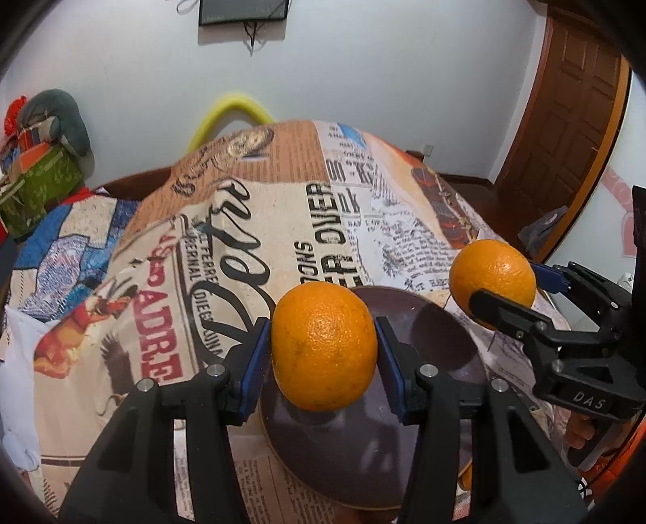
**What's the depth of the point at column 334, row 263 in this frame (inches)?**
About 11.4 inches

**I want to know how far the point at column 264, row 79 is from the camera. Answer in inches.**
About 37.7 inches

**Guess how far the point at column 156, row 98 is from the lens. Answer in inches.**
About 32.2 inches

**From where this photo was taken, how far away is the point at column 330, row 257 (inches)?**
About 11.6 inches

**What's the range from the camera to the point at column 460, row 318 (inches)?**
About 9.0 inches

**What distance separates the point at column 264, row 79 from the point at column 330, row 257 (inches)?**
About 45.2 inches

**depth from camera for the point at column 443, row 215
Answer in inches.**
About 15.4 inches

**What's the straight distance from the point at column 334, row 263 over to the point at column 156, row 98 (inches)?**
About 50.5 inches

